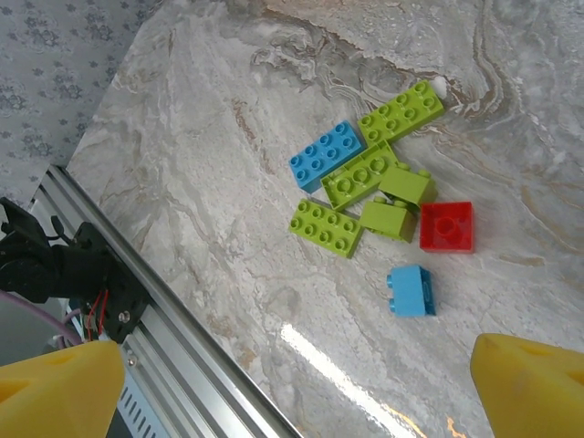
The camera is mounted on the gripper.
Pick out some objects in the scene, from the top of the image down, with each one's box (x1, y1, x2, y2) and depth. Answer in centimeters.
1. green toy brick: [358, 80, 444, 147]; 28.0 cm
2. blue toy brick: [289, 120, 365, 193]; 29.9 cm
3. green toy brick: [321, 141, 398, 211]; 29.6 cm
4. green toy brick: [379, 162, 437, 207]; 25.1 cm
5. green toy brick: [360, 196, 417, 243]; 24.5 cm
6. green toy brick: [288, 199, 363, 258]; 29.1 cm
7. red toy brick: [420, 202, 474, 253]; 23.7 cm
8. blue toy brick: [387, 265, 435, 317]; 22.7 cm

